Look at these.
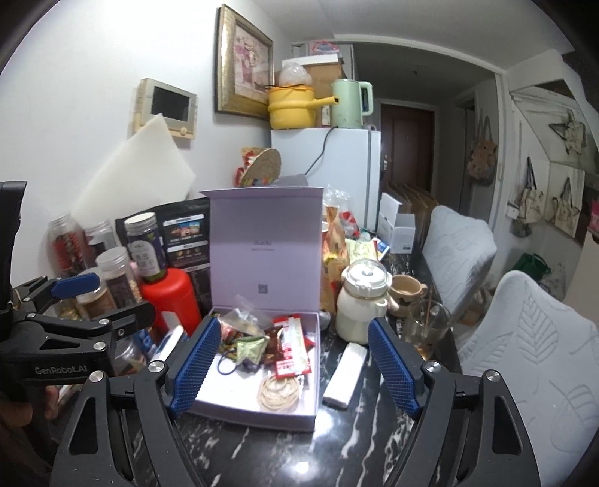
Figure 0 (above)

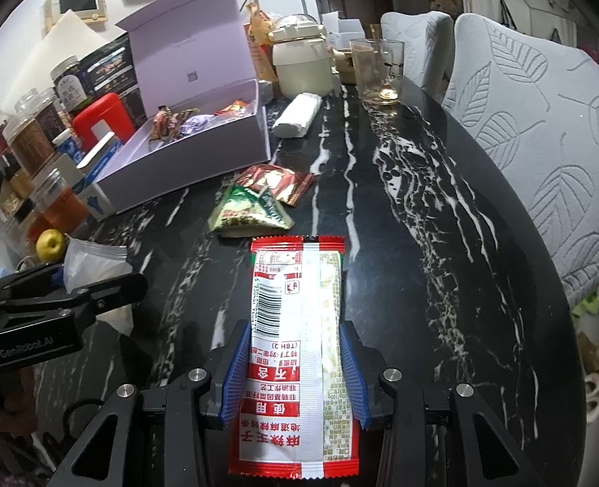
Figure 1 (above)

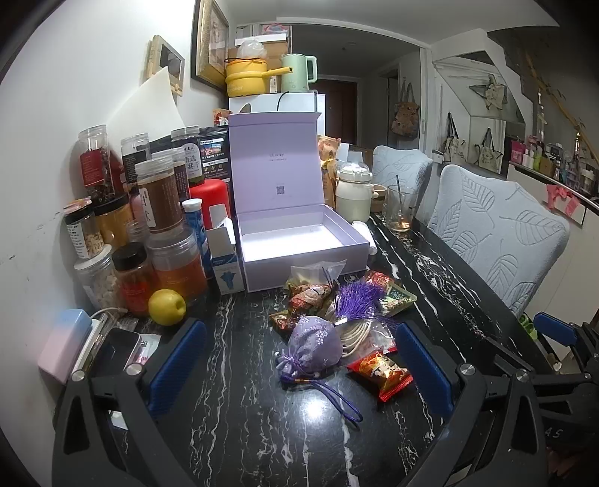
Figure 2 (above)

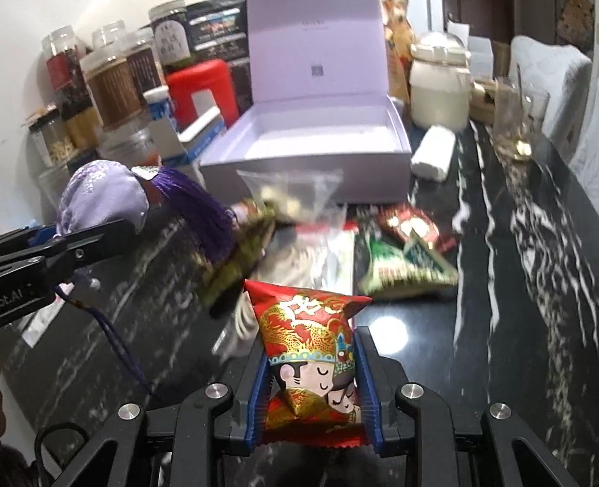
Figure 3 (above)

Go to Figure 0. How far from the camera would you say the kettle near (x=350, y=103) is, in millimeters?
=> 840 millimetres
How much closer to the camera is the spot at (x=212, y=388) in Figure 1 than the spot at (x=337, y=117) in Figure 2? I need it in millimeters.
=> 3409 millimetres
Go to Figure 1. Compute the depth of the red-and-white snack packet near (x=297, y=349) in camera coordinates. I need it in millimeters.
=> 111 millimetres
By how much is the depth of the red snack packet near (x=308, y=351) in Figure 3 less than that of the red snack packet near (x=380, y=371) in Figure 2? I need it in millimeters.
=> 115 millimetres
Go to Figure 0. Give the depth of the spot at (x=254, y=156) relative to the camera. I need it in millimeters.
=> 847 millimetres
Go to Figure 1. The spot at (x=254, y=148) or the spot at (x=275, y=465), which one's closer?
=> the spot at (x=275, y=465)
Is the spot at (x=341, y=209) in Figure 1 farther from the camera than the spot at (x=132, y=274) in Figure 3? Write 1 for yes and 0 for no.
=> 0
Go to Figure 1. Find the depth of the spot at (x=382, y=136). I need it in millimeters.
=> 269 millimetres
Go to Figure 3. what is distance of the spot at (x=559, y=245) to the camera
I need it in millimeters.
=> 212 millimetres
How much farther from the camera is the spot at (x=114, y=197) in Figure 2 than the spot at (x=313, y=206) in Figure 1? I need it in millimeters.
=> 97 millimetres
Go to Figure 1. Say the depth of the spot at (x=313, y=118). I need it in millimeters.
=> 315 millimetres
